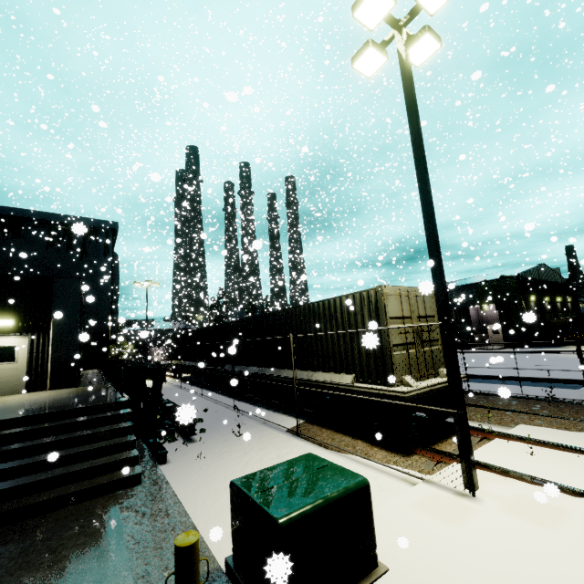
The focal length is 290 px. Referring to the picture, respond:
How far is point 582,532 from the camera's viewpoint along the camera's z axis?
3.94m

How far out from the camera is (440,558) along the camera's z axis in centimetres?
368

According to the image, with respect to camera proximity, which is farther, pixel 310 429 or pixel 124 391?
pixel 124 391

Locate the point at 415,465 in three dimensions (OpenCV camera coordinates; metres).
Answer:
(2.76, 3.87, 6.51)

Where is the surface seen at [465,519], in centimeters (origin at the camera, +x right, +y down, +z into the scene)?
(260, 341, 437)

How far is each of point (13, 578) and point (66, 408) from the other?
482 centimetres

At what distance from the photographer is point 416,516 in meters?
4.54

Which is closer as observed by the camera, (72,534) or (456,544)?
(456,544)

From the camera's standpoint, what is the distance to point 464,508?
465cm

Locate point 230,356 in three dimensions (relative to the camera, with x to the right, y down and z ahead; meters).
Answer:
(-3.48, 3.63, 16.48)

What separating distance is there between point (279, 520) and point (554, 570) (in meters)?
3.29

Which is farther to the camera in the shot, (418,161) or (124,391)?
(124,391)

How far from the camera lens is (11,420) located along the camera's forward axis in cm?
730

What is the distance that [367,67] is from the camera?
7.57 m

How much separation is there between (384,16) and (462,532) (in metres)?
9.67

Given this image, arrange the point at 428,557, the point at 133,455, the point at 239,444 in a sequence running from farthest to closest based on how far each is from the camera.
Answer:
the point at 239,444 → the point at 133,455 → the point at 428,557

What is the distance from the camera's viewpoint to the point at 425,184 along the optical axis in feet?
19.7

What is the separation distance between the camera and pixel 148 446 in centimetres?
920

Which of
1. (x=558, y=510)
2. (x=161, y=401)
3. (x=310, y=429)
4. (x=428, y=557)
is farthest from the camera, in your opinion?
(x=161, y=401)

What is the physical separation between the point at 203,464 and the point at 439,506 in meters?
5.57

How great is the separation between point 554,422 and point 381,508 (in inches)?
260

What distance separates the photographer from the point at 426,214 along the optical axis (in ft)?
19.6

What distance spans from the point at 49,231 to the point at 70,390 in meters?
21.7
